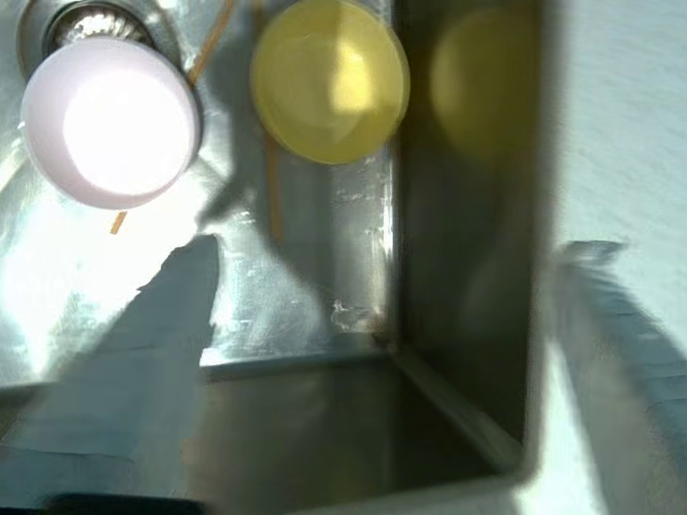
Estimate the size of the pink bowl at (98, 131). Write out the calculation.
Actual size: about 12.4 cm
Opposite edges: (49, 181), (169, 61)
Size in the image = sqrt((169 - 49)^2 + (181 - 61)^2) = 170 px
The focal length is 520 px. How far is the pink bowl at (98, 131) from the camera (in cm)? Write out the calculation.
Distance = focal length * actual size / size in the image = 520 * 12.4 / 170 = 37.9 cm
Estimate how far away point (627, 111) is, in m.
0.280
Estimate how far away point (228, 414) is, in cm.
39.7
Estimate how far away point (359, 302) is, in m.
0.480
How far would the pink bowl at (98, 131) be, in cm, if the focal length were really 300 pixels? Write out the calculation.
Distance = focal length * actual size / size in the image = 300 * 12.4 / 170 = 21.9 cm
